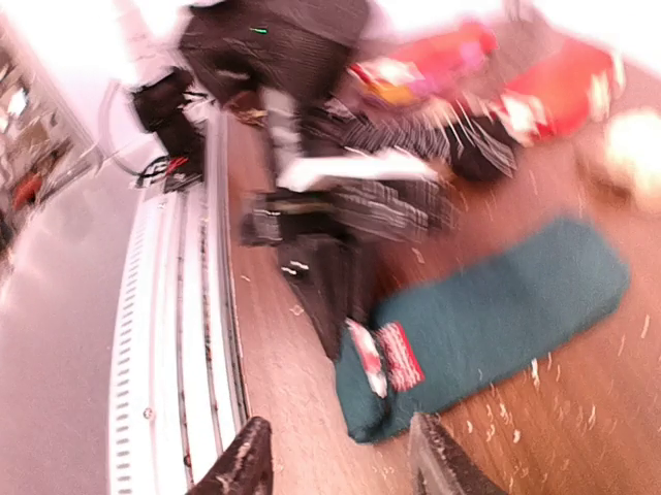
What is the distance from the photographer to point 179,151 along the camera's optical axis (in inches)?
18.29

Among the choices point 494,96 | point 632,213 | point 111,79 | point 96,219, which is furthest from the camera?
point 111,79

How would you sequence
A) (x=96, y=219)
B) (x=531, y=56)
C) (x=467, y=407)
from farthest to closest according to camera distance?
(x=96, y=219)
(x=531, y=56)
(x=467, y=407)

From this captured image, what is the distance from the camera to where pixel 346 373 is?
7.87 inches

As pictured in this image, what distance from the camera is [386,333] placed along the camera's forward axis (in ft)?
0.711

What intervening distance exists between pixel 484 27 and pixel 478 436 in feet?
1.919

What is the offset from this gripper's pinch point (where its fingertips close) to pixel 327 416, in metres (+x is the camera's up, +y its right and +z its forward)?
(-0.053, -0.006, 0.112)

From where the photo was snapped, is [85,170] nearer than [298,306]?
No

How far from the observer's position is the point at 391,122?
39.7 cm

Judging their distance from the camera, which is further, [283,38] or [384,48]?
[384,48]

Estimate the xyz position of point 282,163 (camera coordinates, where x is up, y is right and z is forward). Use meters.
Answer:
(0.050, -0.033, 0.211)

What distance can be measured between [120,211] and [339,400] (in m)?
0.441

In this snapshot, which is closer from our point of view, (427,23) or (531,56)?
(531,56)

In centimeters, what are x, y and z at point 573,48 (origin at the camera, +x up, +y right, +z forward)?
(28.4, 34.5, 37.0)

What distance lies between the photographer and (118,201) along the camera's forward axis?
48.9 cm

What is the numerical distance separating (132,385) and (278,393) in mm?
142

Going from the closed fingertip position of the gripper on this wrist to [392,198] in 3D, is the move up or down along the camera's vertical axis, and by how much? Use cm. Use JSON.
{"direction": "up", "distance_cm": 7.2}

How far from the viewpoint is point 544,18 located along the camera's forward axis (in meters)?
0.535

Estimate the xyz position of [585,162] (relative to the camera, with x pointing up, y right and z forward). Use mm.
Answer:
(76, 229, 259)

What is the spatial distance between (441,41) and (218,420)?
1.838 ft

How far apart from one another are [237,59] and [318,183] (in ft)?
0.334

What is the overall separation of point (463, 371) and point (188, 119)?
47.2 cm

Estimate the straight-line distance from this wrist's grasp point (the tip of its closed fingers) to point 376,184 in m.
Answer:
0.090

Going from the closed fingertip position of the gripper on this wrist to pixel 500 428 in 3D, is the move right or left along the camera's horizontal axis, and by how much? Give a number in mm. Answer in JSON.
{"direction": "right", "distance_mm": 93}

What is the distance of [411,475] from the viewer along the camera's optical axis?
165 mm

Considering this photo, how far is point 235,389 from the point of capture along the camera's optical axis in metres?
0.233

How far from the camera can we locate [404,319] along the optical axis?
0.721ft
